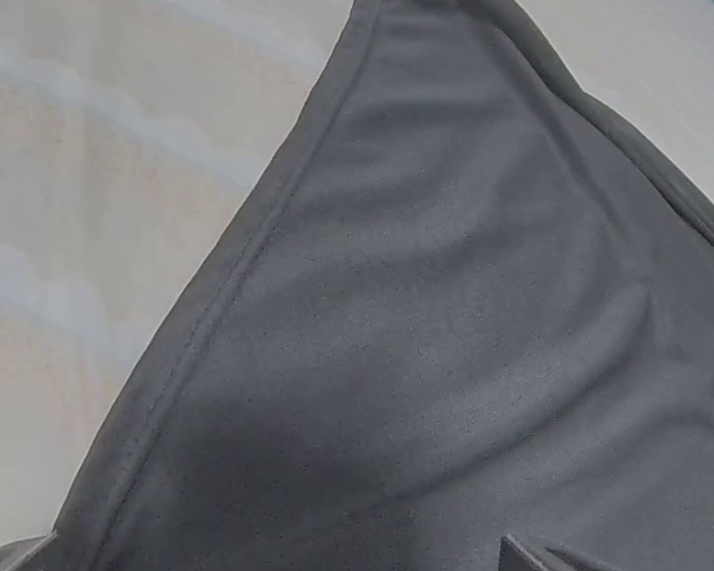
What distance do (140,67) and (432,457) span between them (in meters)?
0.19

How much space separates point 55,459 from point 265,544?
6.5 cm

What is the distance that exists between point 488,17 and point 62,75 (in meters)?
0.26

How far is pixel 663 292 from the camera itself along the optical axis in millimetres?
260

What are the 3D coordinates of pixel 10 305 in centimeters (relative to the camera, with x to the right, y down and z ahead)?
(-10.3, 0.5, 12.0)

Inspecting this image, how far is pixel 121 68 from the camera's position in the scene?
6.67 inches

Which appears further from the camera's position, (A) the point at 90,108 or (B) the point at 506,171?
(B) the point at 506,171

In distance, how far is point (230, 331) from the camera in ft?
0.47

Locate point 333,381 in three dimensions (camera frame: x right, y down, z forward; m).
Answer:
(-0.007, 0.031, 0.151)

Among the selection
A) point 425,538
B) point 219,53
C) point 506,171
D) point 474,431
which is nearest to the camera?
point 425,538

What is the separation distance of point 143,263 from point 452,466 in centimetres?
12.4

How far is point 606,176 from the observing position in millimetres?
276

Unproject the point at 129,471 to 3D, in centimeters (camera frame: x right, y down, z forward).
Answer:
(-6.1, 5.0, 11.4)

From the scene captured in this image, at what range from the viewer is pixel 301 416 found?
0.465 ft

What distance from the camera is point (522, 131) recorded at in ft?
0.84

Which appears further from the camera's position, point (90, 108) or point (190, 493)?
point (90, 108)

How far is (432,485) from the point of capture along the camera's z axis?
0.15m

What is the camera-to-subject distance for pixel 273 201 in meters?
0.17

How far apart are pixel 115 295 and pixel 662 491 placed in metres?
0.25

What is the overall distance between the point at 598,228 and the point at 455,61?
0.392 feet

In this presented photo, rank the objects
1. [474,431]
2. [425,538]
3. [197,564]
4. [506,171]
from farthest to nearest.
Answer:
[506,171]
[474,431]
[425,538]
[197,564]

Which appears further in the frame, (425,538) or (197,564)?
(425,538)

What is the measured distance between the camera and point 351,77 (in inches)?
8.48
